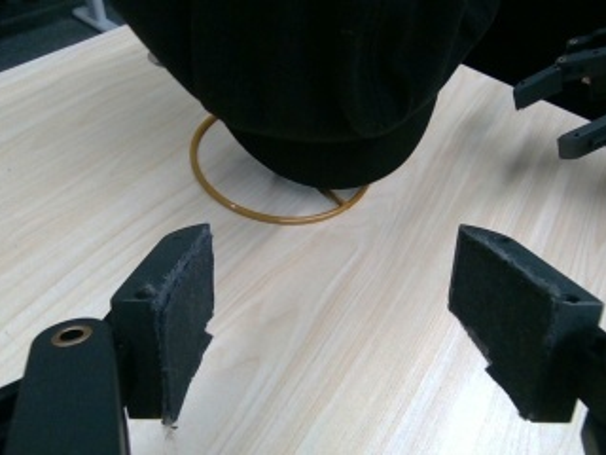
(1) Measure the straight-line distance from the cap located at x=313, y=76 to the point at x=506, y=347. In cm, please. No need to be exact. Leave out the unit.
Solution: 16
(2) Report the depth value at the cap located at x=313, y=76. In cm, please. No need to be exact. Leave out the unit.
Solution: 20
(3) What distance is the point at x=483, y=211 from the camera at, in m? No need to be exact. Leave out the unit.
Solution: 0.36
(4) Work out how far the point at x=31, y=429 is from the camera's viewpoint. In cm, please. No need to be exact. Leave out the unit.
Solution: 5
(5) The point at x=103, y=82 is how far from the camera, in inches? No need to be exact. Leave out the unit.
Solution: 16
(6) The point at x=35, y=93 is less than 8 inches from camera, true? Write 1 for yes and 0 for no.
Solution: 0
